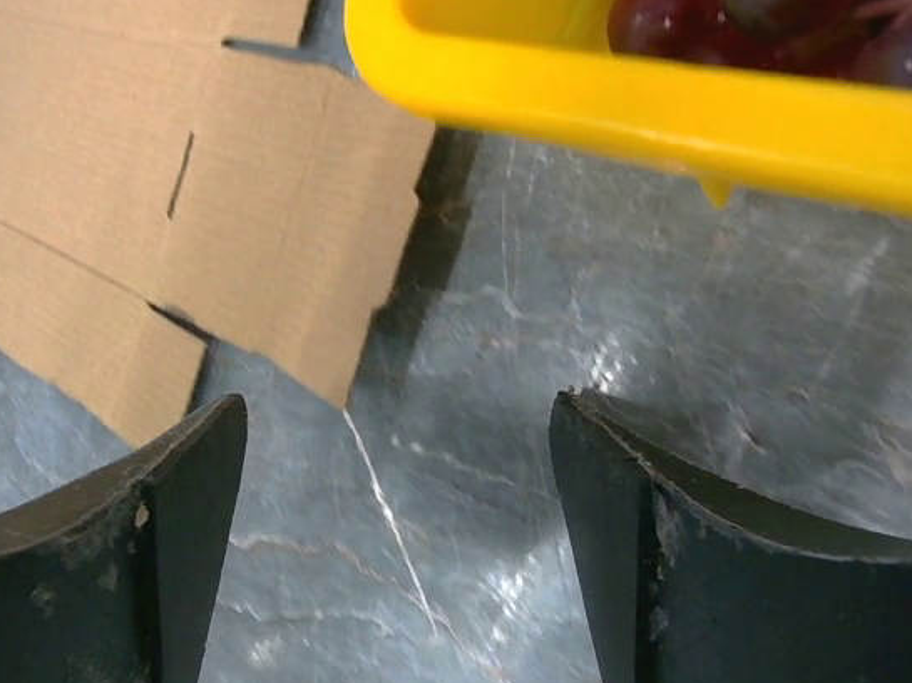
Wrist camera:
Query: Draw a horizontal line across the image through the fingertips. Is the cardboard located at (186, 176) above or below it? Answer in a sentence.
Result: In the image, the cardboard located at (186, 176) is above the fingertips.
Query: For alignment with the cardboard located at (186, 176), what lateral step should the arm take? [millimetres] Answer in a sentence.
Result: Measured left/right from the fingertips, the cardboard located at (186, 176) sits 71 millimetres to the left.
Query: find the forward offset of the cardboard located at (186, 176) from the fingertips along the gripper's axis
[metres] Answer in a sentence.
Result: The fingertips would draw even with the cardboard located at (186, 176) after a forward move of 0.102 metres.
